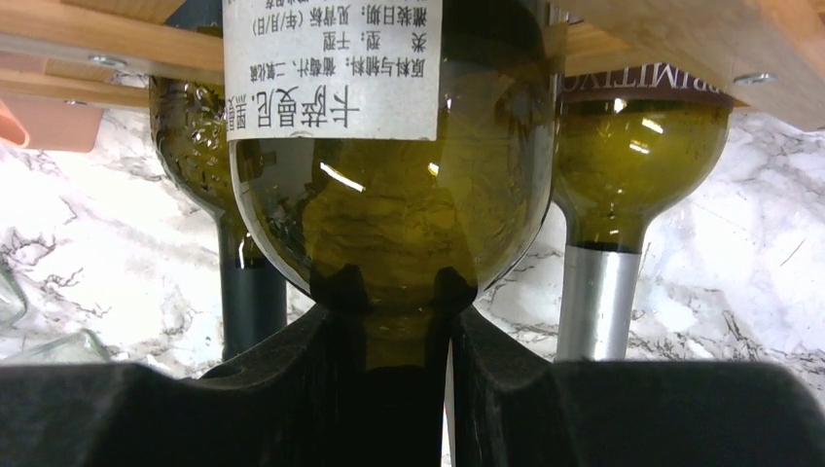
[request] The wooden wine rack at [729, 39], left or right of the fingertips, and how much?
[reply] Right: 0.057m.
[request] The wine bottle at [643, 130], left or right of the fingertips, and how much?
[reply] Right: 0.083m.
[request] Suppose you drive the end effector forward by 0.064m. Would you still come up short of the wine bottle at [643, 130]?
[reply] No.
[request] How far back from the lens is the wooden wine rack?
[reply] Roughly 0.069m.
